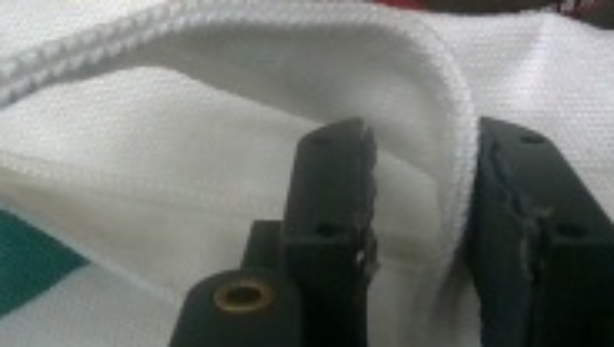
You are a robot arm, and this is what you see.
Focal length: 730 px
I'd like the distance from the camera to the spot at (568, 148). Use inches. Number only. 3.7
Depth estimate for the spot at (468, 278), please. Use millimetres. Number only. 95
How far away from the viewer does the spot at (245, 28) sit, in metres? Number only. 0.076
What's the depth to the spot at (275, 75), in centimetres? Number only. 8.8
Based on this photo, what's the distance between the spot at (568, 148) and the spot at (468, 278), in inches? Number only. 0.9
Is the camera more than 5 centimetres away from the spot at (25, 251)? yes
